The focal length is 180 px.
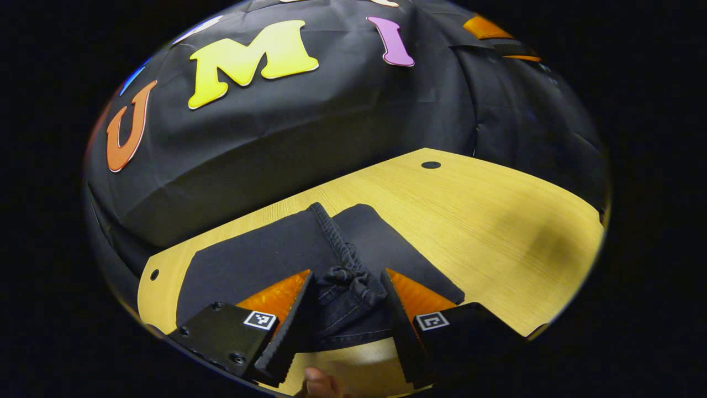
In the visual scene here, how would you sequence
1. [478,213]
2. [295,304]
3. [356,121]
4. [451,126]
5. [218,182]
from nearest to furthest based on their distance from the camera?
[295,304] < [478,213] < [218,182] < [356,121] < [451,126]

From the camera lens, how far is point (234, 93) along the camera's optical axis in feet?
0.83

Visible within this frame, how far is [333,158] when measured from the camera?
42.3 cm

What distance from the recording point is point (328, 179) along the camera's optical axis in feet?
1.45

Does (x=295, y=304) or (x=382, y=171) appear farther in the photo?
(x=382, y=171)

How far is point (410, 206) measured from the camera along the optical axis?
0.896ft

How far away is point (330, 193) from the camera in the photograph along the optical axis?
0.38 m

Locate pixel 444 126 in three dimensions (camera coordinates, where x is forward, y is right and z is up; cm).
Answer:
(51.9, 33.2, 31.0)

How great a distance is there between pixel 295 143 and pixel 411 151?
13.71 inches

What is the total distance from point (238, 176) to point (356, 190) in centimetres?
27.3

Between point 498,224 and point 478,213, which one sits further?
point 478,213

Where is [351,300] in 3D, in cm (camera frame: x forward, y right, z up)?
(12.5, 0.0, -9.2)

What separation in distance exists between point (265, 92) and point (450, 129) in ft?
2.03

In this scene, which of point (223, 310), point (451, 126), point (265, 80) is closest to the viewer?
point (223, 310)

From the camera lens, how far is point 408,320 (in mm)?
68

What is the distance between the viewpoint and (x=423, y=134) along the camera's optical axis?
0.50 m

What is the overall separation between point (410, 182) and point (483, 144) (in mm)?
530

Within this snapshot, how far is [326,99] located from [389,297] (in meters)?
0.43

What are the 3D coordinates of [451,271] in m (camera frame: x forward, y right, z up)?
(0.151, 0.104, -0.082)

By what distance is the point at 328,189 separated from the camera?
395 mm

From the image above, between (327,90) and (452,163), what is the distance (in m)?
0.36

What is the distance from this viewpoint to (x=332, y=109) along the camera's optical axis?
362 millimetres

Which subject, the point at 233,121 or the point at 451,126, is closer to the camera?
the point at 233,121
